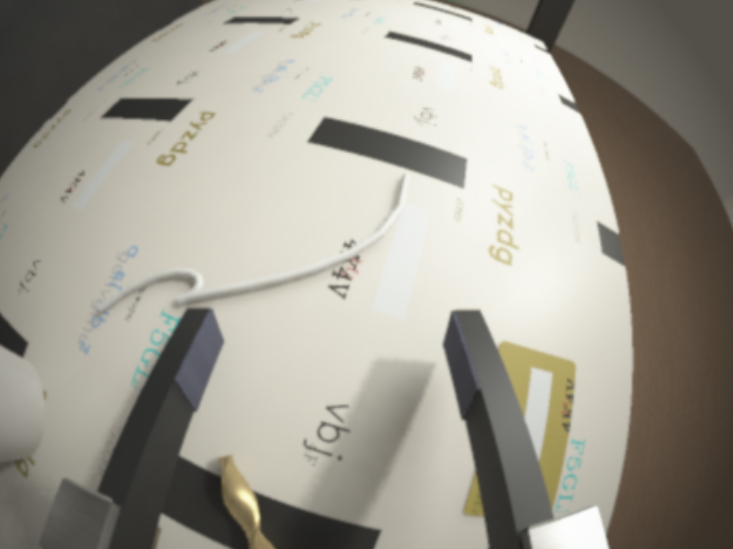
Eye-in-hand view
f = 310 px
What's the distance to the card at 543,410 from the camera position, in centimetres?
12.9 cm
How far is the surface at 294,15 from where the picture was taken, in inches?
12.1 in
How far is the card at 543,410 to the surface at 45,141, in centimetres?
46.9 cm
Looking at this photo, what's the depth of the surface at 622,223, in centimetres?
129.0 cm
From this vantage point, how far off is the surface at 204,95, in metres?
0.205 m
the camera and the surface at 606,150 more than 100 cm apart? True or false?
True
